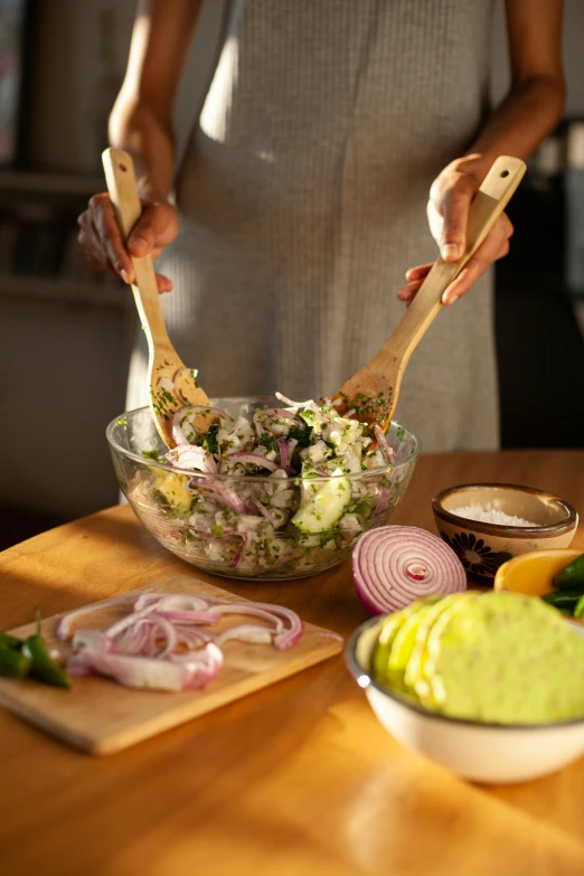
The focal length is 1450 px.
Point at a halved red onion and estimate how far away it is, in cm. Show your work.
Location: (403, 567)
Edges: (352, 570), (462, 565)
Size in pixels = sqrt((462 - 352)^2 + (570 - 565)^2) = 110 px
Real size: about 7.7 cm
Depth = focal length * real size / size in pixels = 1450 * 7.7 / 110 = 101.5 cm
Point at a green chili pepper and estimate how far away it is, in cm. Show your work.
Location: (44, 661)
Edges: (29, 636), (58, 686)
Size in pixels = sqrt((58 - 29)^2 + (686 - 636)^2) = 58 px
Real size: about 3.6 cm
Depth = focal length * real size / size in pixels = 1450 * 3.6 / 58 = 90.0 cm
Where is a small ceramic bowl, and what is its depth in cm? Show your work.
Location: (498, 536)
Edges: (436, 527), (577, 520)
Size in pixels = sqrt((577 - 436)^2 + (527 - 520)^2) = 141 px
Real size: about 10.4 cm
Depth = focal length * real size / size in pixels = 1450 * 10.4 / 141 = 107.0 cm
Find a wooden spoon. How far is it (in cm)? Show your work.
Location: (153, 312)
Edges: (111, 149), (173, 444)
Size in pixels = sqrt((173 - 111)^2 + (444 - 149)^2) = 301 px
Real size: about 25.4 cm
Depth = focal length * real size / size in pixels = 1450 * 25.4 / 301 = 122.4 cm
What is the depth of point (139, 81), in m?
1.568
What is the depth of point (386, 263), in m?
1.553
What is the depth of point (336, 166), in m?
1.520
